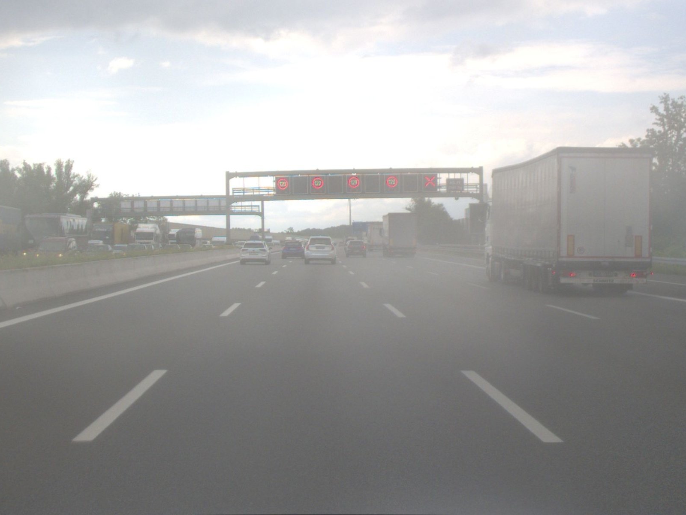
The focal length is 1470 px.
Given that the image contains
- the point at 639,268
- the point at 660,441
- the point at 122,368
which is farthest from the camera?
the point at 639,268

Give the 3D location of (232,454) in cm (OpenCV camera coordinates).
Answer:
(-80, 141, 1056)

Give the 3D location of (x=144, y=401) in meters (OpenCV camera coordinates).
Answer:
(-1.89, 1.36, 13.96)

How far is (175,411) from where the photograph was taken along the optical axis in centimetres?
1311

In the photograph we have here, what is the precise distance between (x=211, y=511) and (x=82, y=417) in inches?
184

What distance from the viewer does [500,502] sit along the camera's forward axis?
866cm

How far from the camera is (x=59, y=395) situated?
14.2 meters

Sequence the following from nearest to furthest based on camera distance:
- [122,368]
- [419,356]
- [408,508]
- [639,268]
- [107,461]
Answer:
1. [408,508]
2. [107,461]
3. [122,368]
4. [419,356]
5. [639,268]

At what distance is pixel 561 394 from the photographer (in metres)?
14.7

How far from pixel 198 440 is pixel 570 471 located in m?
2.94

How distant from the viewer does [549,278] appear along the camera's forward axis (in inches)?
1686

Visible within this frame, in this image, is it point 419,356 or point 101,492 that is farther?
point 419,356

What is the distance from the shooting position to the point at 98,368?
1736 centimetres

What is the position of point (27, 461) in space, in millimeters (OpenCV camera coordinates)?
(-2194, 1410, 10192)

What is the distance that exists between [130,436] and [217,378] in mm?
4756

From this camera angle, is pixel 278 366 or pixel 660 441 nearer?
pixel 660 441

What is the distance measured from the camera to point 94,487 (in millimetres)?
9124

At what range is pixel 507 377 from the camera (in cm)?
1670

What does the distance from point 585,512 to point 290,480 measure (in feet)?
6.48

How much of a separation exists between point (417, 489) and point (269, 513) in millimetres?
1190

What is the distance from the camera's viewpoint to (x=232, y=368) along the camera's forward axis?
682 inches

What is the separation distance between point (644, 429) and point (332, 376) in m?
5.01

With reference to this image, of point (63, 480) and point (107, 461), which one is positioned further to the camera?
point (107, 461)
